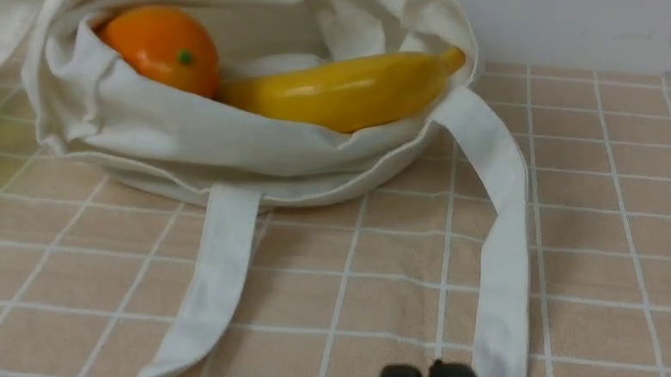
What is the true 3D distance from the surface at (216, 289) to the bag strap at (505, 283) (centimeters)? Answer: 13.3 cm
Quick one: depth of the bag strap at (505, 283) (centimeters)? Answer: 35.0 cm
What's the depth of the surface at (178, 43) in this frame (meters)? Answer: 0.388 m
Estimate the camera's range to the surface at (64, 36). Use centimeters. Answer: 40.4 cm
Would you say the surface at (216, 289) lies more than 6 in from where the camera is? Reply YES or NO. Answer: YES
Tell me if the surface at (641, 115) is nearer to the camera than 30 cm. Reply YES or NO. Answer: NO
